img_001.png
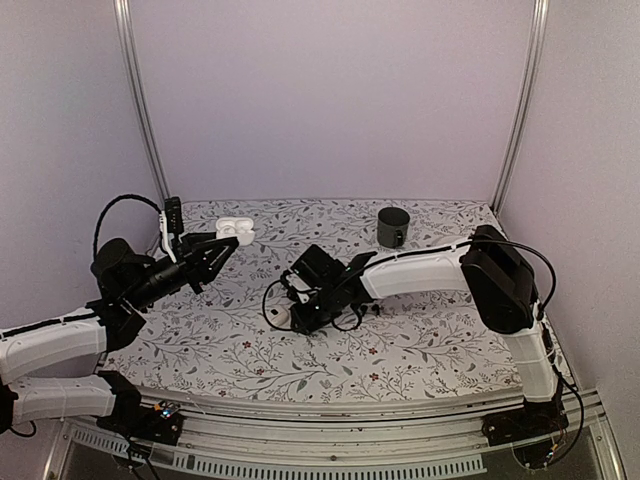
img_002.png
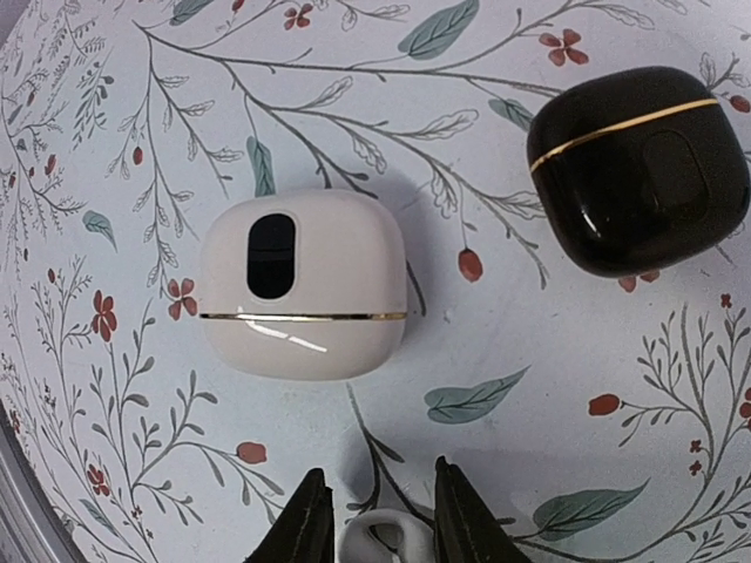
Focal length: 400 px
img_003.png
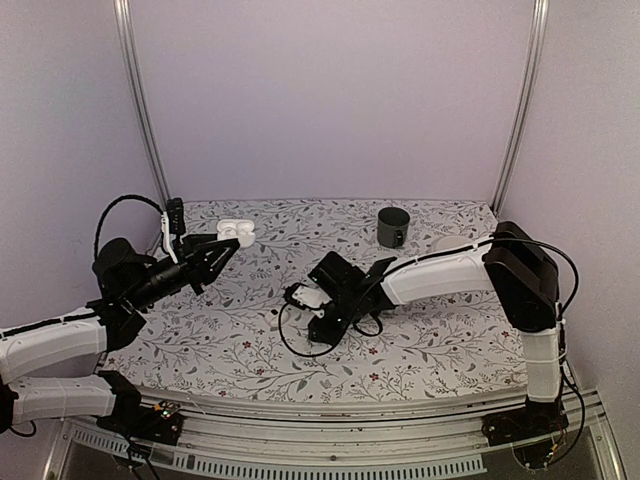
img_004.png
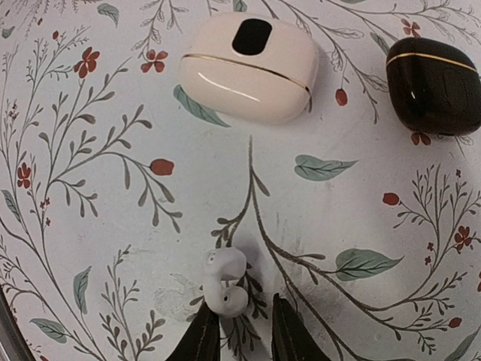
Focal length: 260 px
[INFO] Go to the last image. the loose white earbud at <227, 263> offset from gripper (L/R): Left 0.6 cm.
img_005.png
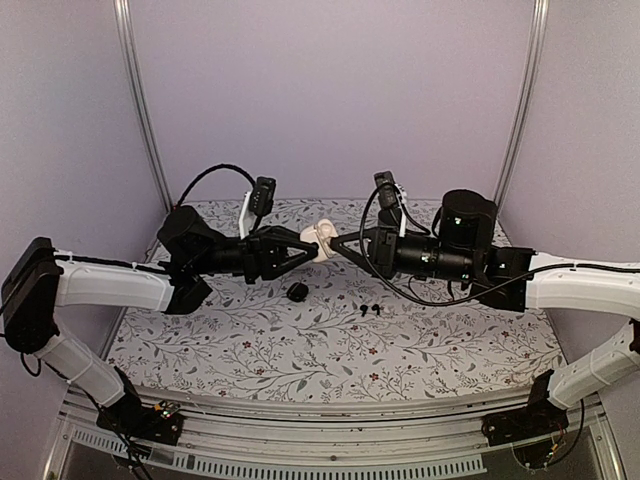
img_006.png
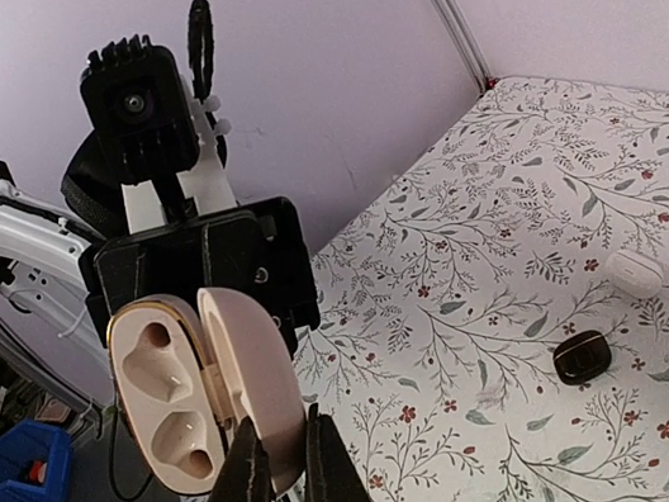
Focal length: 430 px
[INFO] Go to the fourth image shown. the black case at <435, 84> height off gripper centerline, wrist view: Up 8.8 cm.
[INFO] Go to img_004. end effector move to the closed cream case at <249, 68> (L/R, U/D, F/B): Right 0.1 cm, up 8.6 cm and forward 3.0 cm.
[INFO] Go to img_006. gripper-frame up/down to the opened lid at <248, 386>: Up 1.9 cm.
